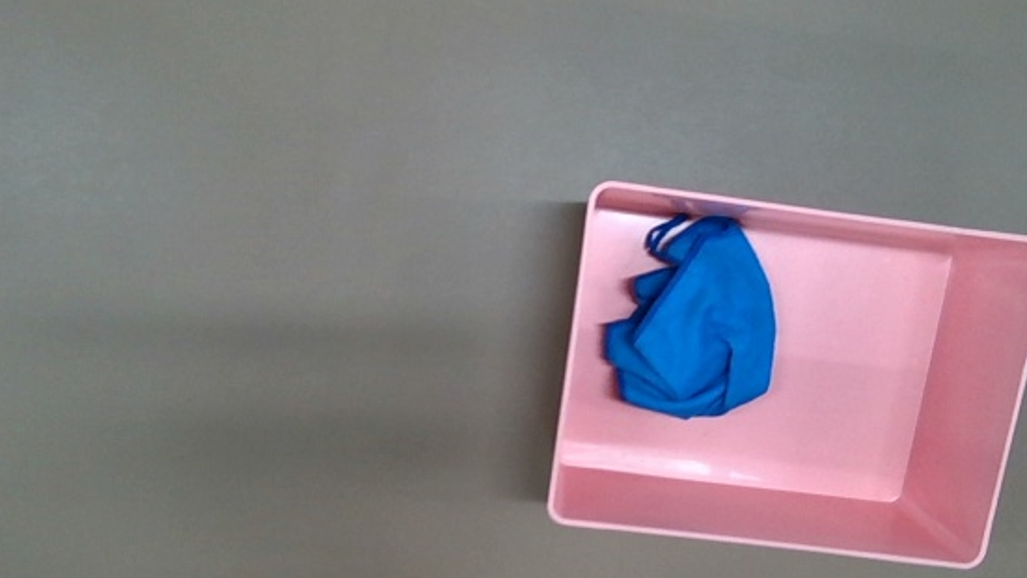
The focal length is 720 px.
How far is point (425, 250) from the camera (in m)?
0.586
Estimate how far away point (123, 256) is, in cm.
58.7
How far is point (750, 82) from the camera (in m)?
0.566
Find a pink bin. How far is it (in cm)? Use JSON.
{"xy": [871, 454], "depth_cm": 61.3}
